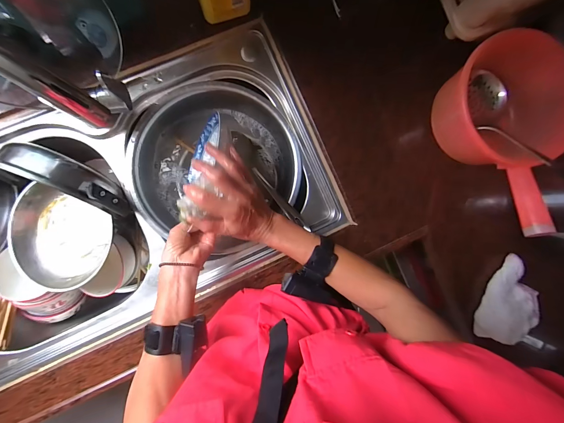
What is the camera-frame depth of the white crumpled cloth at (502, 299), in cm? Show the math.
Edge pixels: (509, 253), (509, 345)
Actual span across the line of sight ≈ 18.3 cm
Apparent span = 345 − 253 = 92 px
Focal length ≈ 270 px
Depth = focal length × actual span ÷ apparent span = 270 × 18.3 ÷ 92 = 53.7 cm
